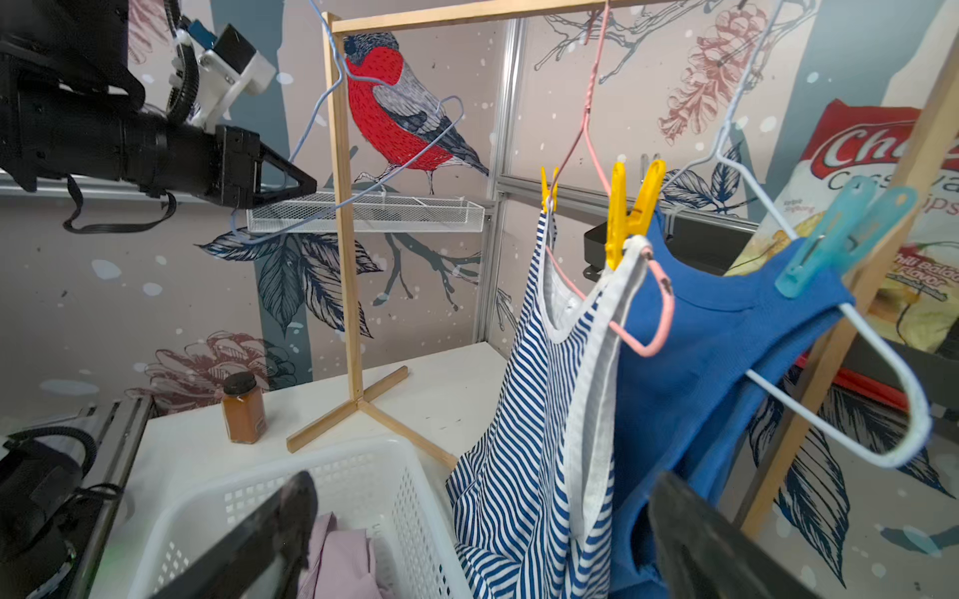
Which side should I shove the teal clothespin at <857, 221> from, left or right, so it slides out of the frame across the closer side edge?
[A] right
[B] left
B
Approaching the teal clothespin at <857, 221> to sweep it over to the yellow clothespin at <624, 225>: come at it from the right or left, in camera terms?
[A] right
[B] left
A
